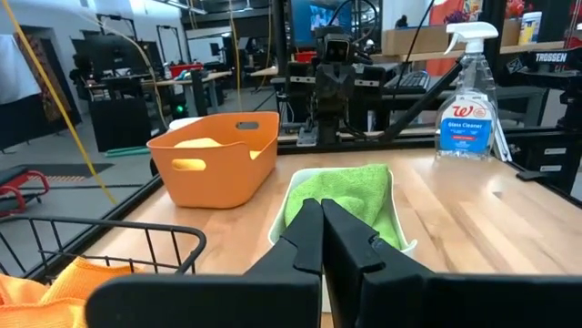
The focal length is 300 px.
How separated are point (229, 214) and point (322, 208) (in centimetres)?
43.8

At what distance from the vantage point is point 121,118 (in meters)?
4.43

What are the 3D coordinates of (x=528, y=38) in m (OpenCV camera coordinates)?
(2.005, -1.093, 2.479)

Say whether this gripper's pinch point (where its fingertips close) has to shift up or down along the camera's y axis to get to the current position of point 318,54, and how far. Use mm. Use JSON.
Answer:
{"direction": "up", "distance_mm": 254}

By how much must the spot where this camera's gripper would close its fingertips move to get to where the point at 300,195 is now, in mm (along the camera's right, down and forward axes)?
(-1, 16, 257)

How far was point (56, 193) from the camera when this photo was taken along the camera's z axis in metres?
3.23

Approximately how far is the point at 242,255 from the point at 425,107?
575 mm

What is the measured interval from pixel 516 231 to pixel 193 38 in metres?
5.63

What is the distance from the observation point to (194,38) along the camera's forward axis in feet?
16.75

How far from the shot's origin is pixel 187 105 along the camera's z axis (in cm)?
474.7

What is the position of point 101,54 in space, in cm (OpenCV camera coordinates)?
(-299.2, -176.2, 454.9)

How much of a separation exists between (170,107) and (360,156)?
4.61 m

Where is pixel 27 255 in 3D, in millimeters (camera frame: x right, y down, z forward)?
(-1970, 653, 2164)

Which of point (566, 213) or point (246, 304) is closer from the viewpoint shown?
point (246, 304)

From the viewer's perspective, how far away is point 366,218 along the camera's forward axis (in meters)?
0.35

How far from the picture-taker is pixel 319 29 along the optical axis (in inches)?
23.58

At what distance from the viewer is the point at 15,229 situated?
2.57 meters

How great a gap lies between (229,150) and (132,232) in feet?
0.68

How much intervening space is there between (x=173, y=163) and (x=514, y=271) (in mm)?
504

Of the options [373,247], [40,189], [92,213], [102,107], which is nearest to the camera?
[373,247]

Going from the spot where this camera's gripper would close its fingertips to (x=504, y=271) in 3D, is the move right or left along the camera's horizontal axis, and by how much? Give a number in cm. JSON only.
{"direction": "right", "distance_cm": 23.0}

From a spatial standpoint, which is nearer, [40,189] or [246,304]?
[246,304]

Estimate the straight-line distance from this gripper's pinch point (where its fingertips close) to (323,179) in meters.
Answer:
0.29

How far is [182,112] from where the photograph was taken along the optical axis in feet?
15.59

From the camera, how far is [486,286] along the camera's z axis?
0.113 feet

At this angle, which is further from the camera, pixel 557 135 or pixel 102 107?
pixel 102 107

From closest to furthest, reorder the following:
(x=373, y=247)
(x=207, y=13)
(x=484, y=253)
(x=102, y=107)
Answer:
(x=373, y=247) < (x=484, y=253) < (x=102, y=107) < (x=207, y=13)
